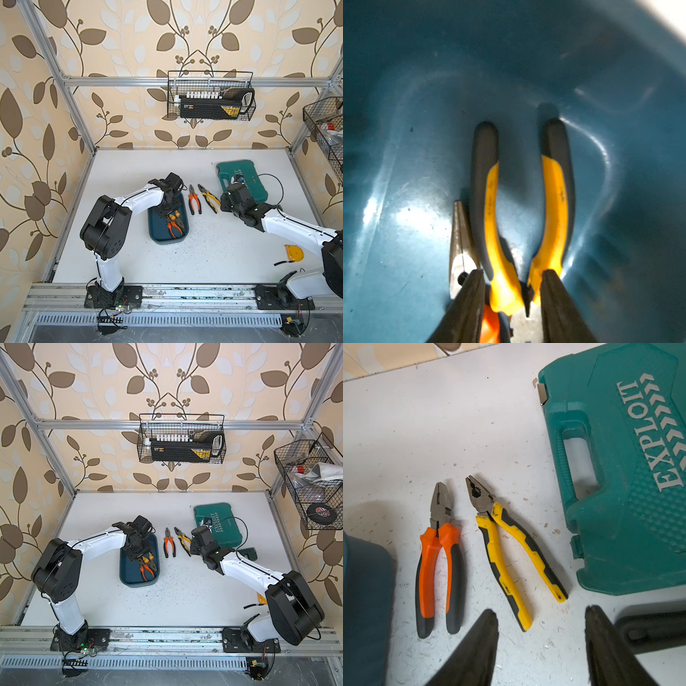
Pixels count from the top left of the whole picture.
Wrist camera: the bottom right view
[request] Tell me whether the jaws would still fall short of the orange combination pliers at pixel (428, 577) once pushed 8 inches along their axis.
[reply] Nope
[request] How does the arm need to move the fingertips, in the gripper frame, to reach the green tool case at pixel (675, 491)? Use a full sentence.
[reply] Measured from the fingertips in the gripper frame, the green tool case at pixel (675, 491) lies 4.1 inches to the right, 1.3 inches up and 3.3 inches forward.
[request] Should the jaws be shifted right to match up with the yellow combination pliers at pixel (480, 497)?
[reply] Nope
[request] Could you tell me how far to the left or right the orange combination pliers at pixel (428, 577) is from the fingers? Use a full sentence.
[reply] To line the gripper up with the orange combination pliers at pixel (428, 577), it needs to move 5.1 inches to the left.
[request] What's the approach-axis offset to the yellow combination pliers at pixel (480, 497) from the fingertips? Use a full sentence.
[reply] The approach depth from the fingertips to the yellow combination pliers at pixel (480, 497) is about 6.1 inches.
